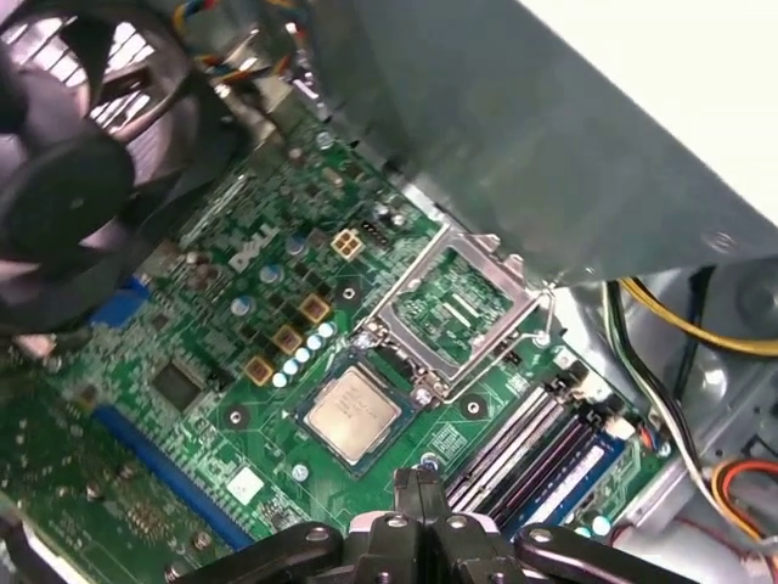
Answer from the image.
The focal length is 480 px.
Input: Grasp planning: width of the cpu, in inches?
Output: 1.4 inches
Input: Which has the larger distance to the camera, the cpu or the fan?
Output: the cpu
Input: Tell me the distance from the viewpoint to the metal load plate. (Unit: inches)
Output: 8.5 inches
